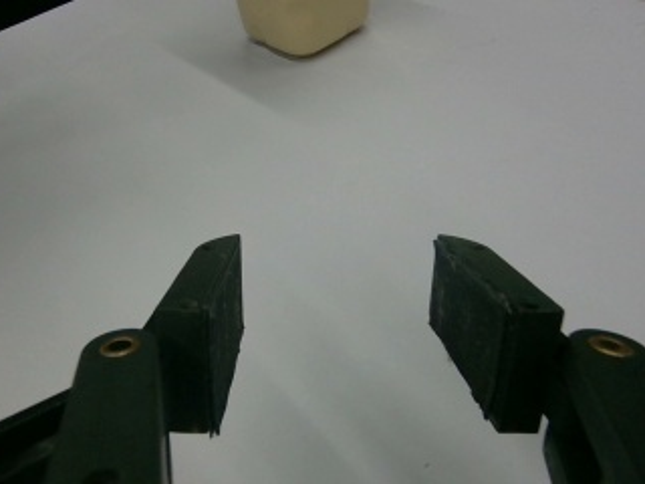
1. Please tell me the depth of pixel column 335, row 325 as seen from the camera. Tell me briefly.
Roughly 7.3 inches from the viewpoint.
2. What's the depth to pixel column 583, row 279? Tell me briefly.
Maybe 7.4 inches.
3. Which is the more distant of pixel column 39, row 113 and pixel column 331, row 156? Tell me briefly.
That's pixel column 39, row 113.
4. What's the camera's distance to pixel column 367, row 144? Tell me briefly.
10.1 inches or so.
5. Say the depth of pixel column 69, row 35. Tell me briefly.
I'd estimate 15.9 inches.
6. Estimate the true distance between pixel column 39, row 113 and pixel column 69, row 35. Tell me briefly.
Around 5.3 inches, point to point.
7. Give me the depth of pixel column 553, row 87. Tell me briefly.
10.8 inches, roughly.
